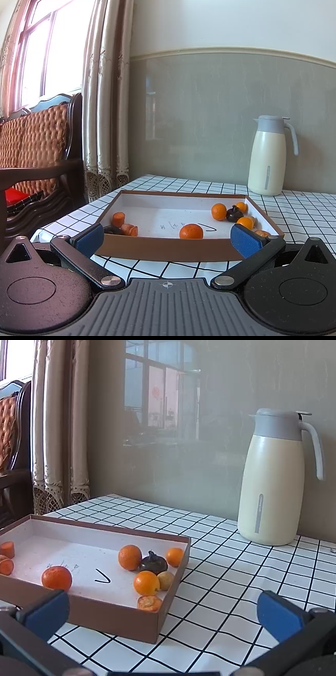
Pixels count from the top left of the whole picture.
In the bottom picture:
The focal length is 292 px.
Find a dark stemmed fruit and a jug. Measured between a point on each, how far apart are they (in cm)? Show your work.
Dark stemmed fruit: pixel (154, 563), depth ≈ 44.4 cm
Jug: pixel (273, 481), depth ≈ 53.6 cm
Gap in the image plane ≈ 26.8 cm
Depth gap = 53.6 − 44.4 = 9.2 cm
Distance = √(gap in the image plane² + depth gap²) = √(26.8² + 9.2²) = 28.3 cm
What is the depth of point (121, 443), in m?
0.877
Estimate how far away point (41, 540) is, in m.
0.551
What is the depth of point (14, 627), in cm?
7.4
